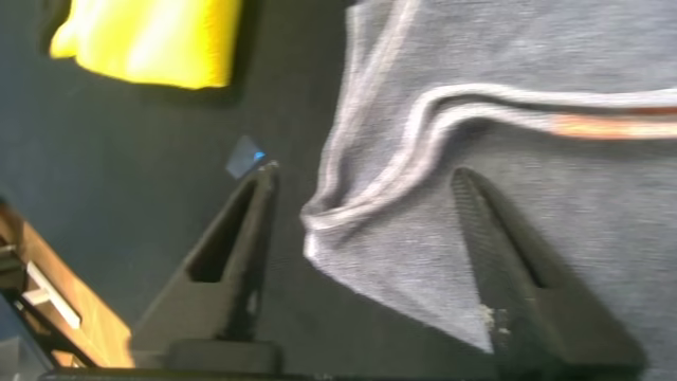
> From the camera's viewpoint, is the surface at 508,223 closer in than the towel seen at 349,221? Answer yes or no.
Yes.
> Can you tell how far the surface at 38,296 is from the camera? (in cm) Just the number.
184.9
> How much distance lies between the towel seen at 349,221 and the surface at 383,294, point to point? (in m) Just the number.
0.043
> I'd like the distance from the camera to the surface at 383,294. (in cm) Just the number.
18.3
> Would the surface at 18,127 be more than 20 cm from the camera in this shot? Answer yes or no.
Yes.
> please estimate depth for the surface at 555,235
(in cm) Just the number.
14.5
